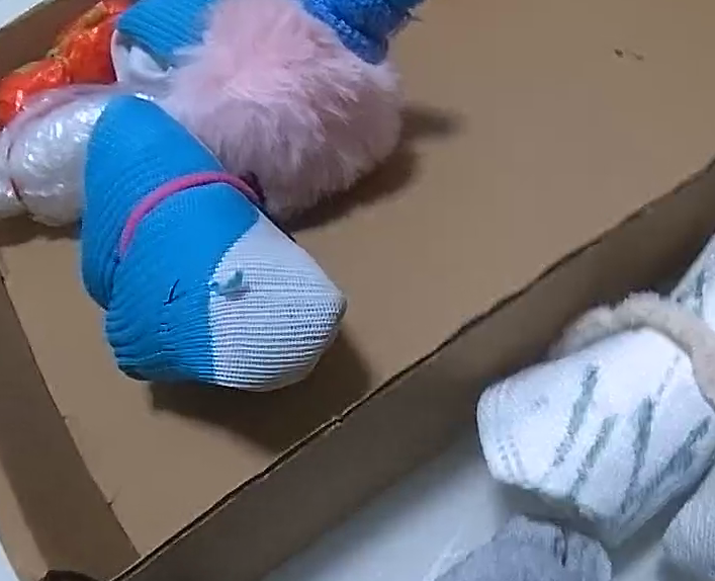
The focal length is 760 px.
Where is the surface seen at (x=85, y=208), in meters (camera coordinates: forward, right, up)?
(0.187, -0.071, 0.023)

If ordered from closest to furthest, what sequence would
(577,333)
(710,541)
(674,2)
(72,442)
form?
(710,541) < (577,333) < (72,442) < (674,2)

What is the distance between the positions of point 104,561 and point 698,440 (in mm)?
123

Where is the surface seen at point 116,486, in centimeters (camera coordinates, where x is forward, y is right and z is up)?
(17.9, -6.2, -4.7)

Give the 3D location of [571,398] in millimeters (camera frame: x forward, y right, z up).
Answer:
(132, 39, -19)

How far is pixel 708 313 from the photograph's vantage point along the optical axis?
0.454ft

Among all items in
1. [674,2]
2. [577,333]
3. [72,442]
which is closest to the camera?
[577,333]

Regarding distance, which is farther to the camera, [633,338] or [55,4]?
[55,4]

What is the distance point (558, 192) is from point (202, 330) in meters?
0.107

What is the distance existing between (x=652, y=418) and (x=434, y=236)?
9.0 centimetres

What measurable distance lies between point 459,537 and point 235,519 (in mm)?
54

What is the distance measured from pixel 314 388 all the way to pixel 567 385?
69 mm

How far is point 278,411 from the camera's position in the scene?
0.594 feet

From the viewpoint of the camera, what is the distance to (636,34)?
242mm

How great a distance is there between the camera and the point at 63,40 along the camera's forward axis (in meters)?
0.263

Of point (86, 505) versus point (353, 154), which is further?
point (353, 154)

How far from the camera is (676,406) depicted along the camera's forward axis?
128 millimetres

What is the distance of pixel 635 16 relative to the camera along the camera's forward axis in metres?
0.249

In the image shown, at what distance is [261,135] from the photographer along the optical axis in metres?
0.189

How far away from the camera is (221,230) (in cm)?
16.2

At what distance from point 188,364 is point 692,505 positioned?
0.105m

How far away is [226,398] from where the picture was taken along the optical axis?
0.186m
